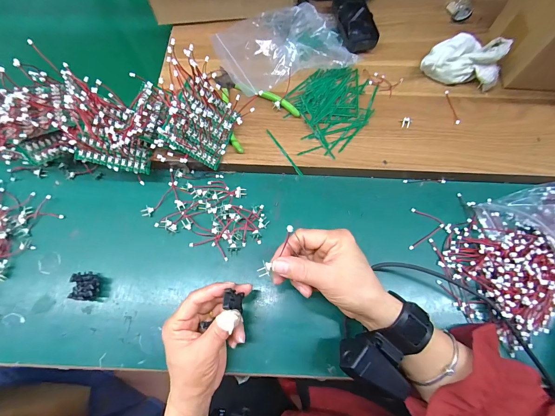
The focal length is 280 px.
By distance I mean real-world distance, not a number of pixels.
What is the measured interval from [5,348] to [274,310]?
323mm

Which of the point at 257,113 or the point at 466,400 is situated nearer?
the point at 466,400

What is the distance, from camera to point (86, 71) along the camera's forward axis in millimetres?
520

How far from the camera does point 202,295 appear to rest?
0.936ft

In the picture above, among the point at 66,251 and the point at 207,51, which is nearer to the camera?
the point at 66,251

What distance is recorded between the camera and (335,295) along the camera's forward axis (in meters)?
0.259

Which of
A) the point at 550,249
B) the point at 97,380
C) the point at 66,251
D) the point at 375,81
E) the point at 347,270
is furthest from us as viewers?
the point at 97,380

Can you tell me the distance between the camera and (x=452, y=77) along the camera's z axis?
412mm

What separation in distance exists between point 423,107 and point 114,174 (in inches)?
18.17

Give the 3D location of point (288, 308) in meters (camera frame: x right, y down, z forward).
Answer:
(0.014, 0.125, 0.355)

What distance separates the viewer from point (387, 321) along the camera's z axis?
266 mm

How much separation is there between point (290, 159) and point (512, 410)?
0.337 meters

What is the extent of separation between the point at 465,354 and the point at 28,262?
1.702 feet

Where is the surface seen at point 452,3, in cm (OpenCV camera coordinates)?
(28.7, -33.7, 46.8)

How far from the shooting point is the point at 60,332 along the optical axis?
1.118 feet

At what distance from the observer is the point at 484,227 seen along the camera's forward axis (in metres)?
0.377

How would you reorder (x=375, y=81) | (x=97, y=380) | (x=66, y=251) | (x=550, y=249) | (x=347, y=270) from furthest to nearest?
(x=97, y=380)
(x=375, y=81)
(x=66, y=251)
(x=550, y=249)
(x=347, y=270)

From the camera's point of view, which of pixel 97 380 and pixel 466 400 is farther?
pixel 97 380

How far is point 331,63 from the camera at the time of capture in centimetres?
43.5

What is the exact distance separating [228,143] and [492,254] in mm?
367

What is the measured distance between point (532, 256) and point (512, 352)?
11.6cm

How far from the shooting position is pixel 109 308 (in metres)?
0.354

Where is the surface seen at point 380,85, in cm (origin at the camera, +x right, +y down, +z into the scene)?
(15.5, -18.5, 42.9)
